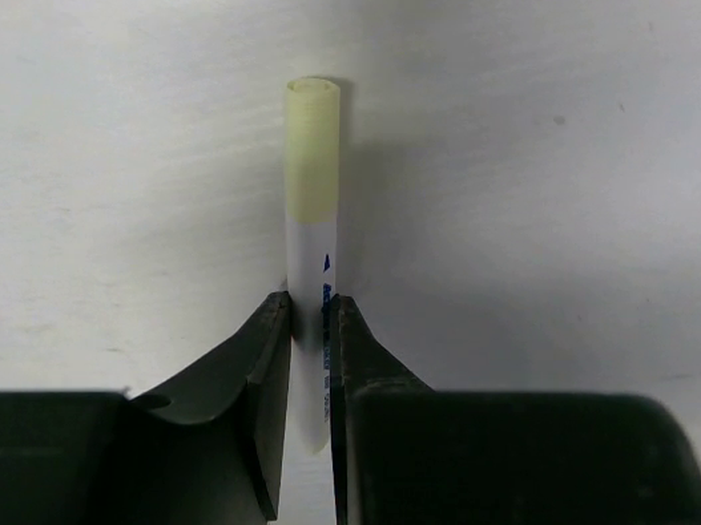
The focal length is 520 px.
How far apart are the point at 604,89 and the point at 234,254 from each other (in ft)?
0.34

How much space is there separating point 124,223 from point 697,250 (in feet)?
0.51

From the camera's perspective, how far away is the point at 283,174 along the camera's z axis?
0.438ft

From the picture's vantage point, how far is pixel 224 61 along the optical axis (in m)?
0.12

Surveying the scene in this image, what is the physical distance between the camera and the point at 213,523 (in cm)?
6.4

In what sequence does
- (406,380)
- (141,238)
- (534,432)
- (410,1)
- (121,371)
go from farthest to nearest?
(121,371) → (141,238) → (410,1) → (406,380) → (534,432)

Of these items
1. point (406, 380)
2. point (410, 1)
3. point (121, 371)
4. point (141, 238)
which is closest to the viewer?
point (406, 380)

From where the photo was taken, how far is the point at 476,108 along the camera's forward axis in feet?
0.41

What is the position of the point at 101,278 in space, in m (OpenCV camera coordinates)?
(-0.074, 0.005, 0.152)

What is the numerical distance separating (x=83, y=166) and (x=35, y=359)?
77 millimetres

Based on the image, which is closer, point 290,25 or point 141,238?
point 290,25

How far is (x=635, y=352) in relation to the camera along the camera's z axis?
163 mm

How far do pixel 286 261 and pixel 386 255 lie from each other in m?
0.03

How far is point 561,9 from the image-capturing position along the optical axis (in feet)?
0.37

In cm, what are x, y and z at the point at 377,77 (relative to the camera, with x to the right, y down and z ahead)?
(0.6, -4.3, 12.0)

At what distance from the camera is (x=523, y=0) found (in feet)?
0.36

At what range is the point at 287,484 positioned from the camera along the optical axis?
0.20 meters

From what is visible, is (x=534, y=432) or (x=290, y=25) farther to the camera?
(x=290, y=25)

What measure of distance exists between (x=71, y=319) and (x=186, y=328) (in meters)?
0.04

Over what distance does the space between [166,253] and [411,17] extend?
0.295 feet

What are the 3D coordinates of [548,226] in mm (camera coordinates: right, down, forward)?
(53, -10, 140)

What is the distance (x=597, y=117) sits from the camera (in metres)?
0.12

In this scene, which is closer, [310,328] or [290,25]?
[290,25]
